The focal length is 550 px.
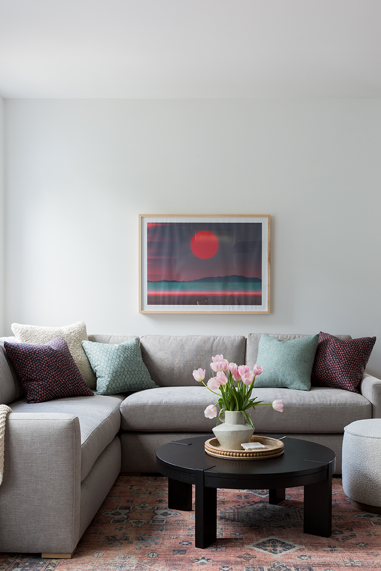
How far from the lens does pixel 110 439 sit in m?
3.09

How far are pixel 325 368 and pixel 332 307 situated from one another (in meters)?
0.86

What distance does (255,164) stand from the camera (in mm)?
4643

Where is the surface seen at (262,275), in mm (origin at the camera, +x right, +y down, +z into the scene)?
(603, -84, 4597)

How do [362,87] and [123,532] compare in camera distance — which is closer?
[123,532]

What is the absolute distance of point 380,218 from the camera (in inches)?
180

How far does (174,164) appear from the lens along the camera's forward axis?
4.68 metres

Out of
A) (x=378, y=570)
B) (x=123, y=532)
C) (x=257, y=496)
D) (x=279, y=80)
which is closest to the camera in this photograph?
(x=378, y=570)

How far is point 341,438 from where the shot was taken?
11.3 ft

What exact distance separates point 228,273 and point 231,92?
1.48 metres

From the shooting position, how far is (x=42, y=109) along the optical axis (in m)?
4.76

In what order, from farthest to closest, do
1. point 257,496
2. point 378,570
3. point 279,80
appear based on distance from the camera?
point 279,80
point 257,496
point 378,570

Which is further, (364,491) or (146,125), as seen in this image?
(146,125)

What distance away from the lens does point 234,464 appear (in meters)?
2.44

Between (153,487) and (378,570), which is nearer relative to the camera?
(378,570)

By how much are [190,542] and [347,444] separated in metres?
1.01

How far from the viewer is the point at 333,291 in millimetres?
4574

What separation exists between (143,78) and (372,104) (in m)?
1.92

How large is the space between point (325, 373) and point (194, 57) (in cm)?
239

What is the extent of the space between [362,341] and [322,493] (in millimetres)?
1658

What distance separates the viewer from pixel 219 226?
4.61 metres

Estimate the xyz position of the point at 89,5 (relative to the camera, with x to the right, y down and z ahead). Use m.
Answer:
(-0.58, -1.59, 3.19)

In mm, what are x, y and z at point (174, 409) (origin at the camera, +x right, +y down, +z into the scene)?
(-101, 783, 3442)
